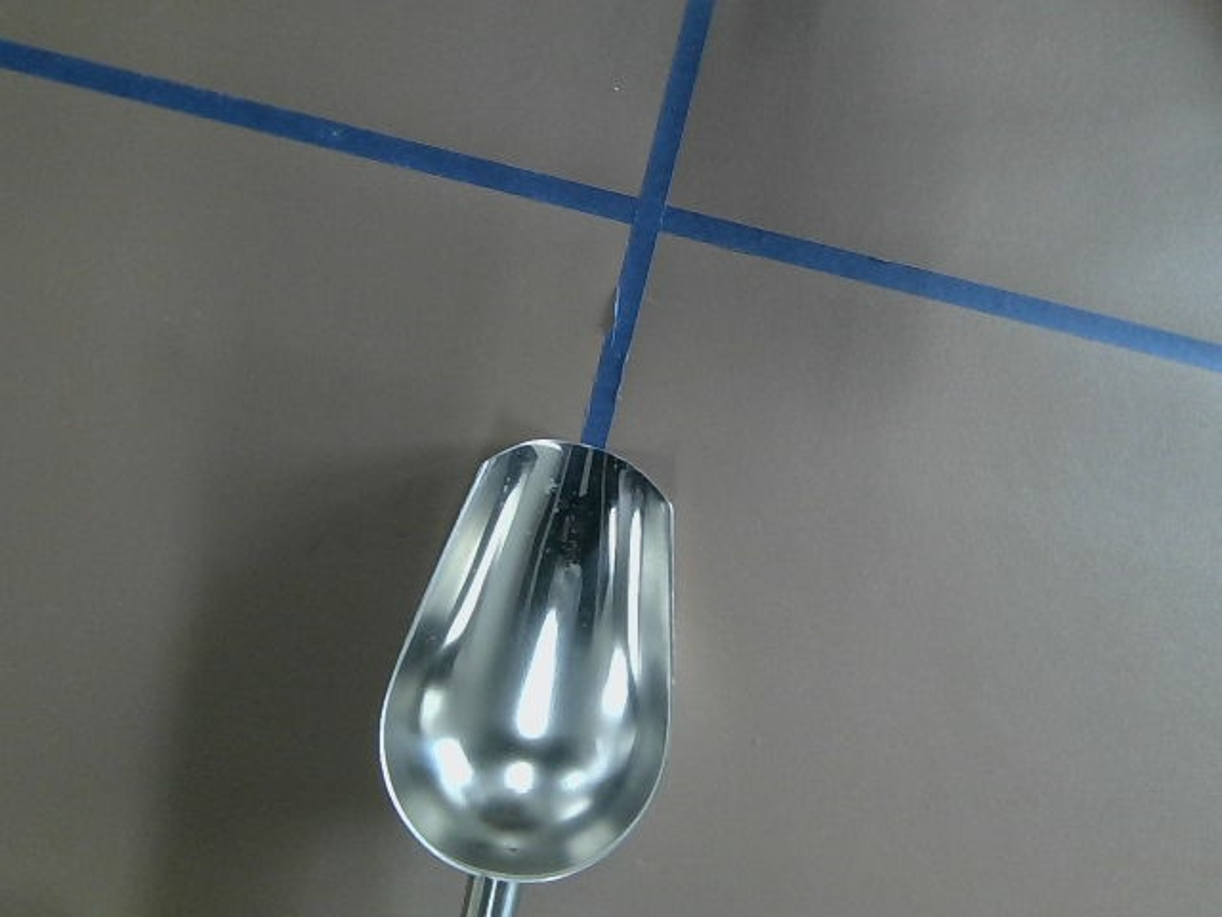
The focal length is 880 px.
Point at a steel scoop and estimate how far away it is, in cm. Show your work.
Position in the image: (527, 696)
Edge pixels: (471, 872), (625, 461)
Apparent size = sqrt((625 - 471)^2 + (872 - 461)^2) = 439 px
True size: about 15.1 cm
Depth = focal length * true size / apparent size = 880 * 15.1 / 439 = 30.3 cm
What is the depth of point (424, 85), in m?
0.326
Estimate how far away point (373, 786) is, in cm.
34.0
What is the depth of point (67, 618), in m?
0.331
